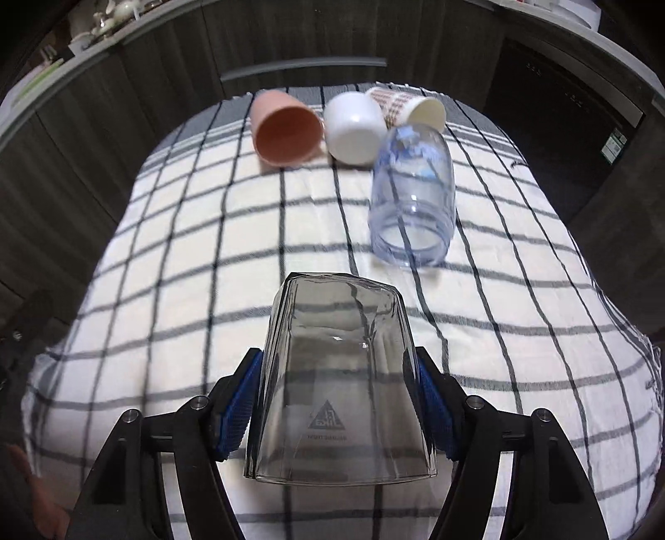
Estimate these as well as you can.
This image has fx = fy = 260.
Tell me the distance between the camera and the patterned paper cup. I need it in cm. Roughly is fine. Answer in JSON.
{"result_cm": 21}
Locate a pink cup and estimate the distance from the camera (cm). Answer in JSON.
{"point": [287, 133], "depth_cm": 25}
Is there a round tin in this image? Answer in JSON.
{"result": false}
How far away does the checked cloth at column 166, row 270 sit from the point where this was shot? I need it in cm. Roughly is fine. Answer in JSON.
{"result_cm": 21}
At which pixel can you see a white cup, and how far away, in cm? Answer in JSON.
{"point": [353, 128], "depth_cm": 21}
